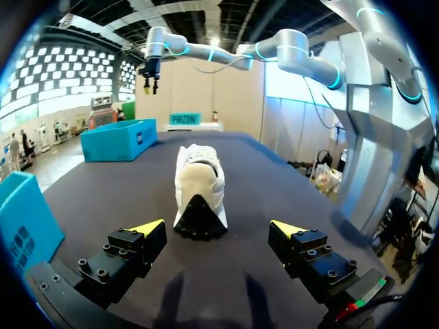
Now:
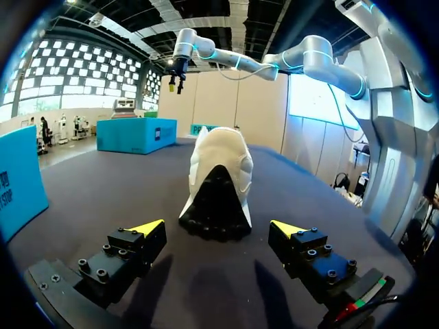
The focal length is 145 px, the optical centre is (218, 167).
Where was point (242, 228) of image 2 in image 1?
[220, 230]
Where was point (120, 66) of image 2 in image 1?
[93, 61]
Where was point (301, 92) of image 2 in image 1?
[278, 74]
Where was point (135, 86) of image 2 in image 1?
[110, 79]
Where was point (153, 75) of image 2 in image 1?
[127, 65]
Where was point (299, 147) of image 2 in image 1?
[278, 127]
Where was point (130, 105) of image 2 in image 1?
[107, 101]
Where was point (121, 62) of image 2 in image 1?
[93, 58]
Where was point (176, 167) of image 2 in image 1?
[162, 173]
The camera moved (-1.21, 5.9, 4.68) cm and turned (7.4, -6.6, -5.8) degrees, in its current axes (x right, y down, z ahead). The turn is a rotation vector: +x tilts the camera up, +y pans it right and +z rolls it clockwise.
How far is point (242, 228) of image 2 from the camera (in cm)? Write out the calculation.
Same point in image 1: (220, 230)
Lens distortion: too large to triangulate
Estimated depth ≈ 15.8 cm
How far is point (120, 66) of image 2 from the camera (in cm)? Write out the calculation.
Same point in image 1: (93, 61)
Lens distortion: too large to triangulate
Estimated depth ≈ 422.9 cm
